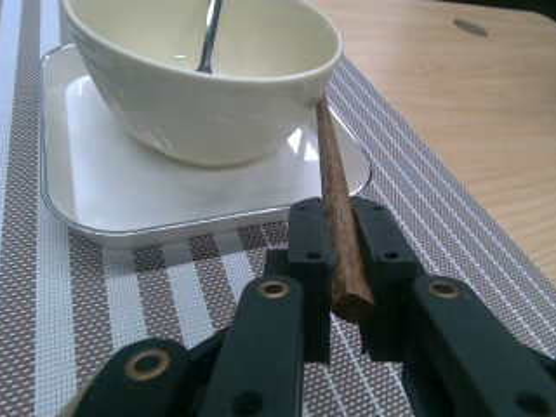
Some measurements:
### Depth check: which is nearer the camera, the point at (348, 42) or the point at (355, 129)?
the point at (355, 129)

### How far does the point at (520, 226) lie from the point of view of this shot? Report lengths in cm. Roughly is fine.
22 cm

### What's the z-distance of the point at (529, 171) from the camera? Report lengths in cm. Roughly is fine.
26 cm

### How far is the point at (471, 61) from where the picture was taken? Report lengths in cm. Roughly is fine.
39 cm

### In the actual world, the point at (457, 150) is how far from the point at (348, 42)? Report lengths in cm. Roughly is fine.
16 cm

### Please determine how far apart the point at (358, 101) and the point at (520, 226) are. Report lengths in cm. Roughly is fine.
14 cm

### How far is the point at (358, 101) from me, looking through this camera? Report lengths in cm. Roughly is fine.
28 cm

